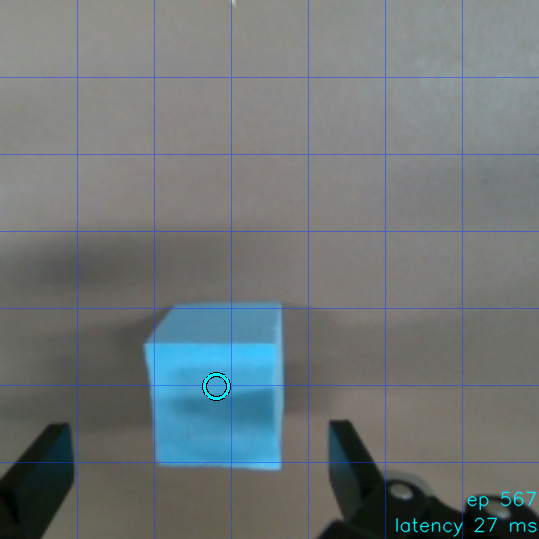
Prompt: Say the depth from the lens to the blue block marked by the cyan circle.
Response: 17.4 centimetres

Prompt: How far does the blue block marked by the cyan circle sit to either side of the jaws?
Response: 0.6 centimetres to the right

